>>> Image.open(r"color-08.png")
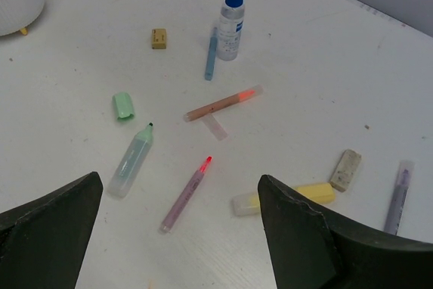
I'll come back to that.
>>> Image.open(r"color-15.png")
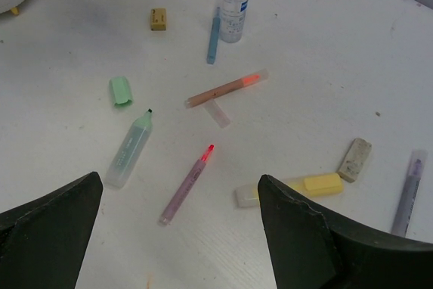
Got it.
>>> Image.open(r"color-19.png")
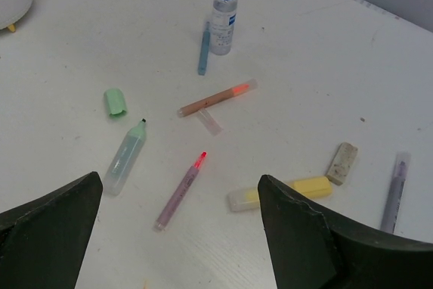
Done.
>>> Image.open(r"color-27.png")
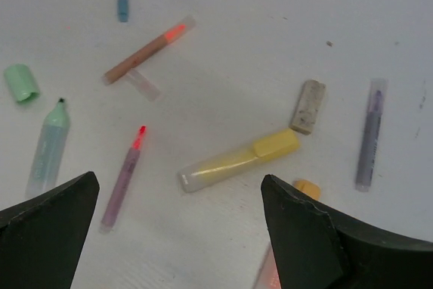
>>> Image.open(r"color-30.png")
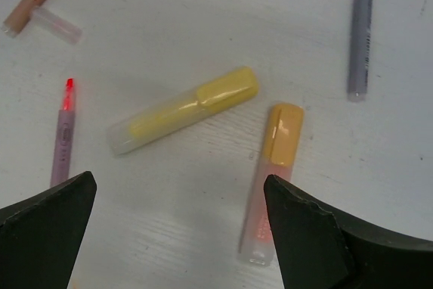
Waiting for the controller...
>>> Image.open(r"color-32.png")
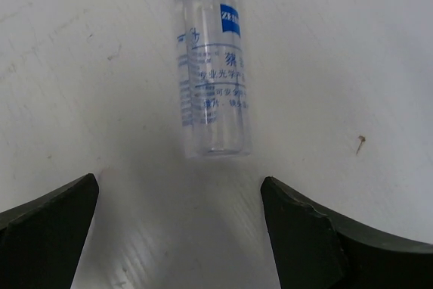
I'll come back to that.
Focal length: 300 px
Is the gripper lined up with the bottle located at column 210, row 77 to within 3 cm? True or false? False
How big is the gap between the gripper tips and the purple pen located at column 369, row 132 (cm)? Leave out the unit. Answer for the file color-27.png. 23.1
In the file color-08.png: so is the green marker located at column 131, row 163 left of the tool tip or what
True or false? True
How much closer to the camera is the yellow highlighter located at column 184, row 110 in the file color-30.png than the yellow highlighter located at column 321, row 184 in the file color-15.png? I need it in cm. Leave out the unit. 10.0
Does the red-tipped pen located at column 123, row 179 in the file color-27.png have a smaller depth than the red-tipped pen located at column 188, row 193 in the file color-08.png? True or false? True
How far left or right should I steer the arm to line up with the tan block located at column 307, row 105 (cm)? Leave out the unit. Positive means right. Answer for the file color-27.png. 12.1
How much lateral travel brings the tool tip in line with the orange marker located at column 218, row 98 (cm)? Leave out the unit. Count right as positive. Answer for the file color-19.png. 4.1
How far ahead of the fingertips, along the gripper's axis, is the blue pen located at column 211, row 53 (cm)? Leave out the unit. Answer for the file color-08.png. 31.4
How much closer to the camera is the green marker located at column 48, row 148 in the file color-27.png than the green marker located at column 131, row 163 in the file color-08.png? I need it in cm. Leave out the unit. 7.2
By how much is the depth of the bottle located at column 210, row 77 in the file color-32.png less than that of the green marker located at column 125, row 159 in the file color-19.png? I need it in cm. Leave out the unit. 22.5
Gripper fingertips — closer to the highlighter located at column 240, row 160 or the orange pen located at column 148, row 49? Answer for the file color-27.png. highlighter
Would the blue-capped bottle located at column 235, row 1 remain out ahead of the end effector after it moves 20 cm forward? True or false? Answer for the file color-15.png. True
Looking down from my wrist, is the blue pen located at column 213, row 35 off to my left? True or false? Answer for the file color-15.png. False
